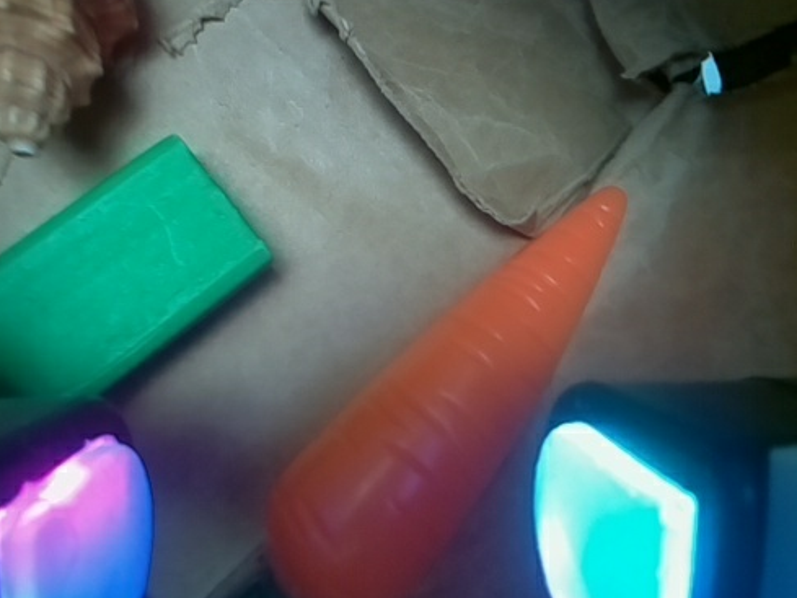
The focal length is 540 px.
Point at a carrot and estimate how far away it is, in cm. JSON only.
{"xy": [374, 499], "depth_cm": 8.2}
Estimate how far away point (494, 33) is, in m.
0.124
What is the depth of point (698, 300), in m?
0.091
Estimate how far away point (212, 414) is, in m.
0.104
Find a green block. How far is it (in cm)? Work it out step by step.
Pixel: (72, 307)
Opposite edges: (39, 228), (136, 363)
Size in pixels = √((136 - 39)² + (363 - 228)²) = 166 px
Actual size ≈ 2.8 cm
Depth = focal length × actual size / size in pixels = 540 × 2.8 / 166 = 9.1 cm
